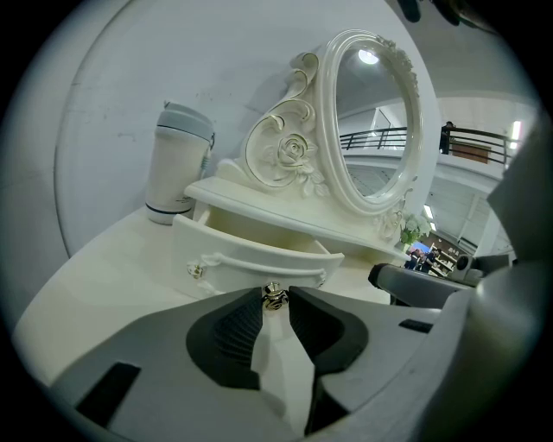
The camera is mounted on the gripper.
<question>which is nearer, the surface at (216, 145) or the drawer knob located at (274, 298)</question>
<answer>The drawer knob located at (274, 298)</answer>
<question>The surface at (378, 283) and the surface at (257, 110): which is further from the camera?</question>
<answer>The surface at (257, 110)</answer>
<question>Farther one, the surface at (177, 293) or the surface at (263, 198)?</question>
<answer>The surface at (263, 198)</answer>
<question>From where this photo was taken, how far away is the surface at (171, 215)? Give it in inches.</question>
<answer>6.8 inches</answer>
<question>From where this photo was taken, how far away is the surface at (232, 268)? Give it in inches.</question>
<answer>4.0 inches</answer>
